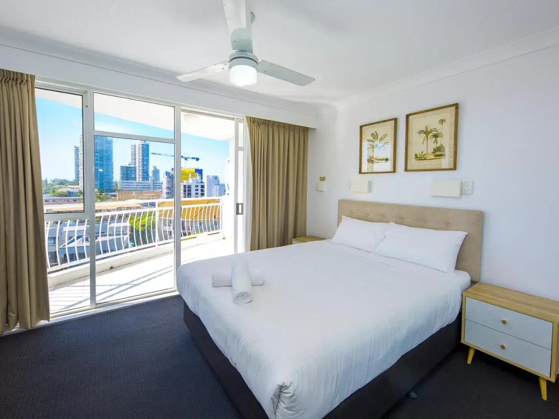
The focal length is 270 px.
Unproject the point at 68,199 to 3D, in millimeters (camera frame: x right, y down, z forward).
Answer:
(-2196, -98, 2610)

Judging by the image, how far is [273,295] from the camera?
6.02 feet

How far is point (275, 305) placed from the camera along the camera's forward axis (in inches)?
66.0

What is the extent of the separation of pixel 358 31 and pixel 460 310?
2366 millimetres

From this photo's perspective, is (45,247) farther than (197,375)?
Yes

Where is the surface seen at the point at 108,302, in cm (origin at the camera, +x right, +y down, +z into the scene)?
(-197, 106, 291)

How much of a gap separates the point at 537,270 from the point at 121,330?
364 centimetres

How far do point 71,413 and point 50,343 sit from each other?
37.8 inches

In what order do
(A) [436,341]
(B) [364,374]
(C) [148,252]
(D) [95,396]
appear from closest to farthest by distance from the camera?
(B) [364,374] < (D) [95,396] < (A) [436,341] < (C) [148,252]

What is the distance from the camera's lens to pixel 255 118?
372cm

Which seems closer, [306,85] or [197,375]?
[197,375]

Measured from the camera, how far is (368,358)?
144 centimetres

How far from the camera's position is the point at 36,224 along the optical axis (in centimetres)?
234

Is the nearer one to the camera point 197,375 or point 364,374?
point 364,374

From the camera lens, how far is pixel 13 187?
7.23ft

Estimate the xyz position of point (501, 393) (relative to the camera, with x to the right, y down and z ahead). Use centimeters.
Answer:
(153, 128, 198)

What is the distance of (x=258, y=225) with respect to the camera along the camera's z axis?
3873 millimetres

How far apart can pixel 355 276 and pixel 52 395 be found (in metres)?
2.32

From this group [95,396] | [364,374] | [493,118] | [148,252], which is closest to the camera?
[364,374]

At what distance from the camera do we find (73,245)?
280 cm

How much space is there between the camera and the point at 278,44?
2249 mm

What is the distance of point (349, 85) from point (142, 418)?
11.9 feet

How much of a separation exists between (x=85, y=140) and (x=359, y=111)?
10.7ft
